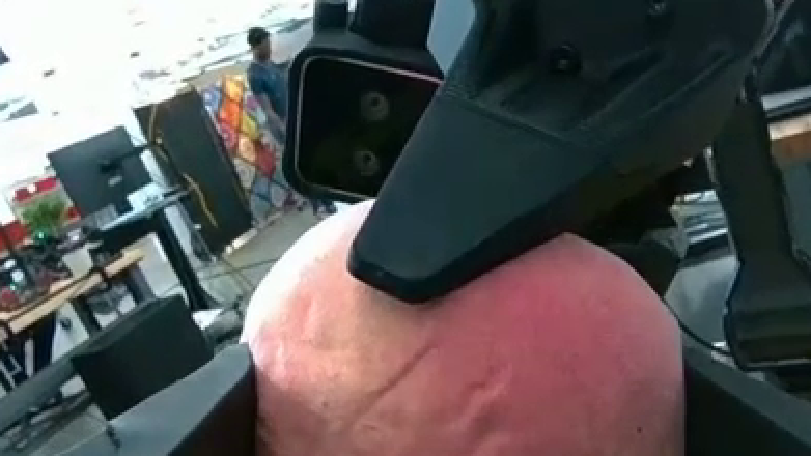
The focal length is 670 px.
Give the depth of the pink fruit @ [463, 425] relative to the camera.
[A] 0.041 meters
[B] 0.085 meters
Answer: [B] 0.085 meters
lateral offset of the pink fruit @ [463, 425] from the gripper fingers? Measure in m.
Answer: left by 0.004 meters
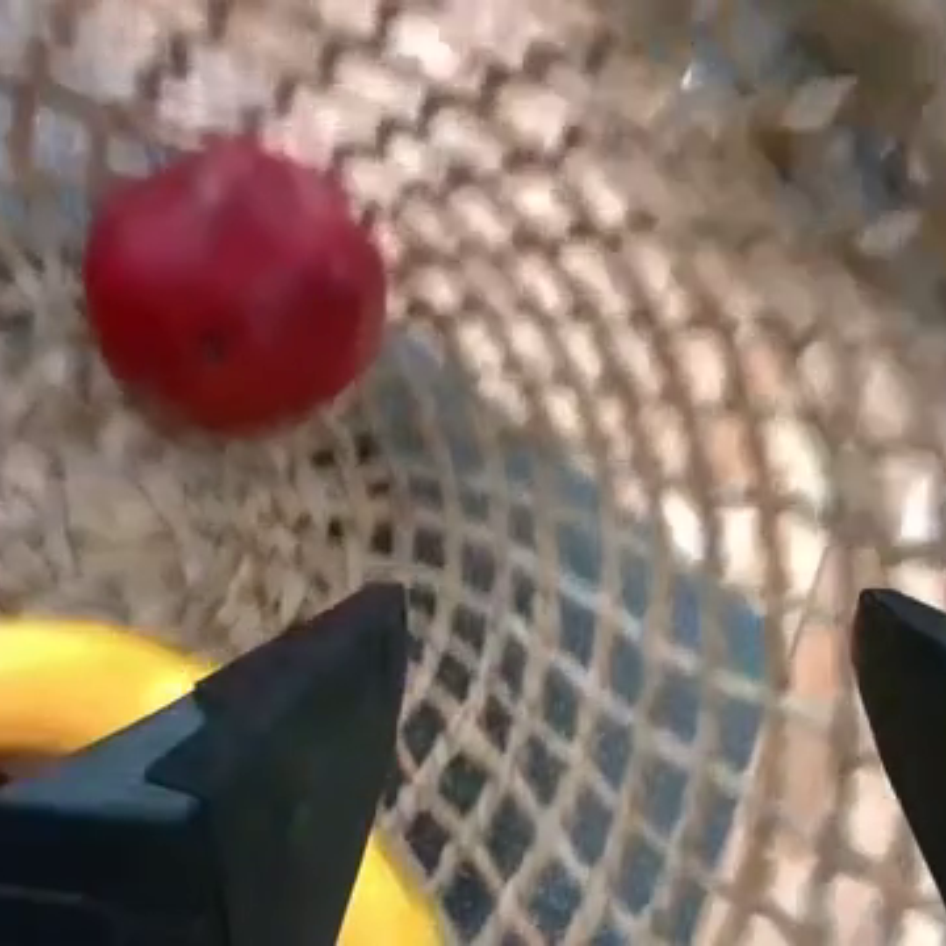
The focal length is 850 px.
Give the depth of the dark red round fruit @ [232, 287] relative to the camera.
[A] 0.207 meters
[B] 0.142 meters
Answer: [A] 0.207 meters
lateral offset of the dark red round fruit @ [232, 287] from the gripper fingers?
[A] left by 0.093 meters
[B] right by 0.093 meters
Answer: [A] left by 0.093 meters
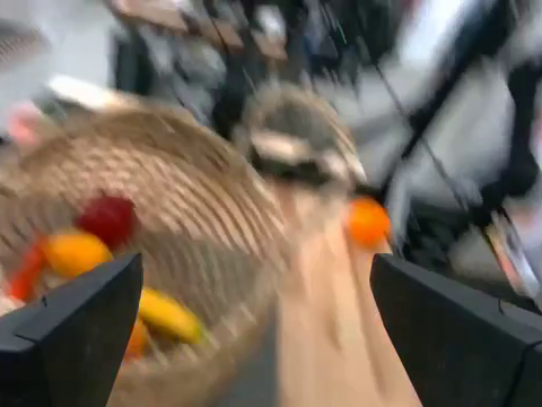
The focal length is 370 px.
Give the depth of the basket @ [139, 226] relative to the camera.
[A] 2.365 meters
[B] 0.535 meters
[C] 1.125 meters
Answer: [B] 0.535 meters
lateral offset of the basket @ [139, 226] from the gripper fingers?
[A] right by 0.146 meters
[B] left by 0.146 meters
Answer: [B] left by 0.146 meters
